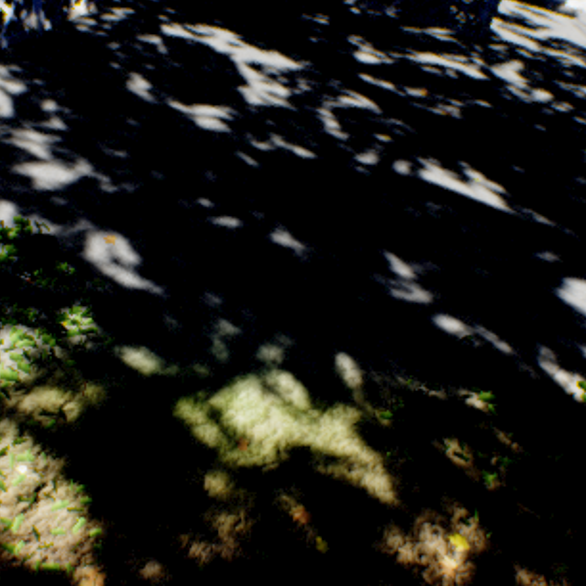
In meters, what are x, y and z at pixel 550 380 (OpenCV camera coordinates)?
(1.82, 0.64, 4.70)

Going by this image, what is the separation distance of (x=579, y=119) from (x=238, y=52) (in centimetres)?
460

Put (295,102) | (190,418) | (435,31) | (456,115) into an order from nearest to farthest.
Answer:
(190,418) < (295,102) < (456,115) < (435,31)

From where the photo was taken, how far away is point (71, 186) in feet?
17.1

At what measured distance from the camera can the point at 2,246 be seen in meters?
4.40

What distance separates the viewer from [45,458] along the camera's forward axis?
3.21 m

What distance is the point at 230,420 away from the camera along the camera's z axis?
3.75 metres

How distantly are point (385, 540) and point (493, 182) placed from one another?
457cm

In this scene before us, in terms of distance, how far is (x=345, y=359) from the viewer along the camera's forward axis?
4379 millimetres

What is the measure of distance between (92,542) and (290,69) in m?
6.71

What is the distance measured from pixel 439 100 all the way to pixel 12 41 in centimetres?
539

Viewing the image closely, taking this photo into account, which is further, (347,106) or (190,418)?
(347,106)

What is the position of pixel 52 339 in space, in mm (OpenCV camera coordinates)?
(-1578, 308, 3812)

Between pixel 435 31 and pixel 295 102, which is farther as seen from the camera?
pixel 435 31

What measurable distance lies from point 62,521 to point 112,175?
338 cm

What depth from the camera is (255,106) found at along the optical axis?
23.4 feet

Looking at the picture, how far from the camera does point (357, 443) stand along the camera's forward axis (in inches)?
152

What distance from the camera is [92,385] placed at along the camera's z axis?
3.69m

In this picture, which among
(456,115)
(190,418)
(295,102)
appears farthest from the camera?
(456,115)

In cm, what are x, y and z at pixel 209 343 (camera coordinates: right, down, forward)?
(-60, 36, 419)

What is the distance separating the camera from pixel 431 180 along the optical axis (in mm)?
6627

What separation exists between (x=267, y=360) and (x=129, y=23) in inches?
243

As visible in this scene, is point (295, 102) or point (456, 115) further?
point (456, 115)
